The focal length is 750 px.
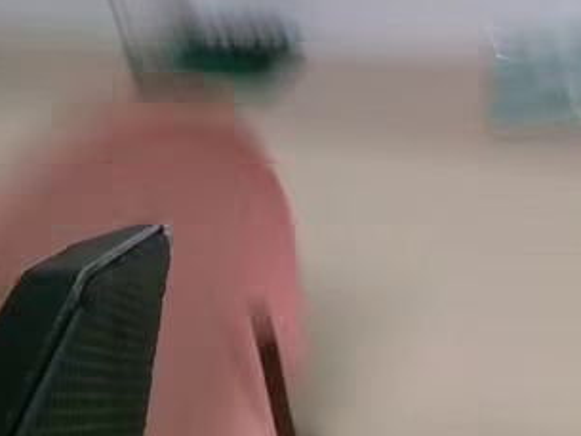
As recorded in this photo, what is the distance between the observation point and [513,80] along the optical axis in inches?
24.37

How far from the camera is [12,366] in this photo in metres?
0.066

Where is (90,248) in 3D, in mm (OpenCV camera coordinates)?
(-23, 3, 89)

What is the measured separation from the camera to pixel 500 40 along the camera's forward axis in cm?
69.3

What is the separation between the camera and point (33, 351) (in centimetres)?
6.7

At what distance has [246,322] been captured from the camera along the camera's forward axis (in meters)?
0.311

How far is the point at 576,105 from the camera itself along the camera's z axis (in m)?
0.561

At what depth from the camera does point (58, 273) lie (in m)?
0.078

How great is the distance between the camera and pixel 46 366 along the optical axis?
6.6cm

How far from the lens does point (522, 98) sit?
0.594m

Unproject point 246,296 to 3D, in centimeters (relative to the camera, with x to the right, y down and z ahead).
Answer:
(-1.7, 3.1, 30.8)
